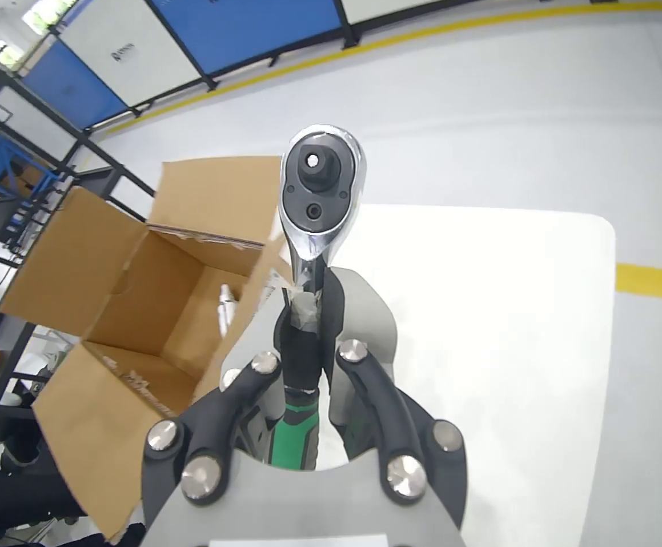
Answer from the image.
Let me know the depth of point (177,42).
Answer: roughly 214.5 cm
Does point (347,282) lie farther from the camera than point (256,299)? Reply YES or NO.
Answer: NO
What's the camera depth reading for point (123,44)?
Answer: roughly 220.7 cm
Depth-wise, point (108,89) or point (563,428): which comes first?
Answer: point (563,428)
